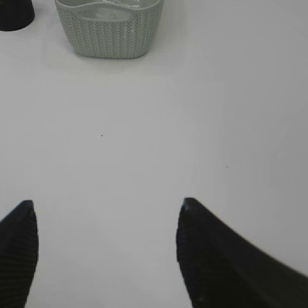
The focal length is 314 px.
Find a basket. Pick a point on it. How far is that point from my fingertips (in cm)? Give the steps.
Where the fingertips would meet: at (105, 207), depth ≈ 12.1 cm
Basket: at (110, 29), depth ≈ 42.7 cm
Forward = object depth − fingertip depth = 42.7 − 12.1 = 30.6 cm
Right of the fingertips ≈ 0.4 cm
Down from the fingertips ≈ -17.8 cm
Total distance = √(forward² + right² + down²) = √(30.6² + 0.4² + (-17.8)²) = 35.4 cm
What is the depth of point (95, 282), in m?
0.306
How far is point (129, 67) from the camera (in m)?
0.474
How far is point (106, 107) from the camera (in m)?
0.430
